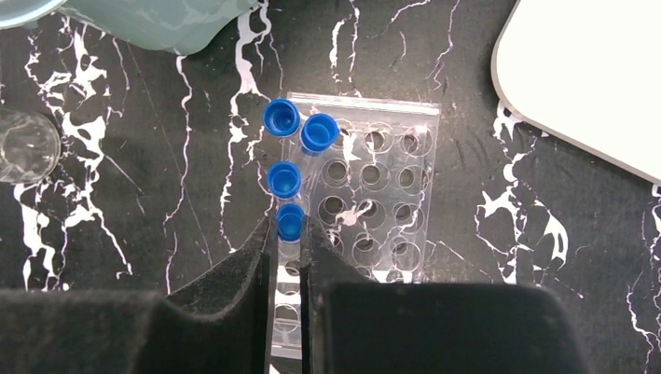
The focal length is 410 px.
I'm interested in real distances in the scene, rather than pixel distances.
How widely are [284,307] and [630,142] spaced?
0.21 meters

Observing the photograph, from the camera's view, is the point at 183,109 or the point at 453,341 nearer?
the point at 453,341

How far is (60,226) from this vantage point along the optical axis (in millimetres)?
238

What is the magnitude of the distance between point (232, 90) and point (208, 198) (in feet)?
0.21

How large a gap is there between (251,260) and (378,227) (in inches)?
5.66

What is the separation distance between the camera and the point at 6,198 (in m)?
0.24

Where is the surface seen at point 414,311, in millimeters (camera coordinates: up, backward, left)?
(-10, -33, -7)

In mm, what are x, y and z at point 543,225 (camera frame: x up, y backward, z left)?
(-21, -233, -120)

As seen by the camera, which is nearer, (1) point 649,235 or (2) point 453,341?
(2) point 453,341

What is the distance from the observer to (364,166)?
0.23m

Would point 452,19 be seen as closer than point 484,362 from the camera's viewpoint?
No

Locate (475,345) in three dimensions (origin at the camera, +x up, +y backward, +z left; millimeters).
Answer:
(-12, -32, -11)

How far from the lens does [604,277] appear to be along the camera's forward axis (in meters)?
0.23

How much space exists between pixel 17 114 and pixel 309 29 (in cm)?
16.8

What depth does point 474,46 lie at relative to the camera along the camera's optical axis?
0.747ft

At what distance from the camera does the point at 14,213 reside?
0.24 metres

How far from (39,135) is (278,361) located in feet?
0.62

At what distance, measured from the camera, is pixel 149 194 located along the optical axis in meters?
0.24

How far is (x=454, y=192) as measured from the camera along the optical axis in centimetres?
23.2

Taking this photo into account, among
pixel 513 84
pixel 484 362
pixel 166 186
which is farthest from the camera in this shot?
pixel 166 186

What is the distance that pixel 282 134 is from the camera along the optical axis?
0.473 feet

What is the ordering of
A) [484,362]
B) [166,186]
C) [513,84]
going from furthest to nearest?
[166,186] → [513,84] → [484,362]

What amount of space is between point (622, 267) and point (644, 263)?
12 mm
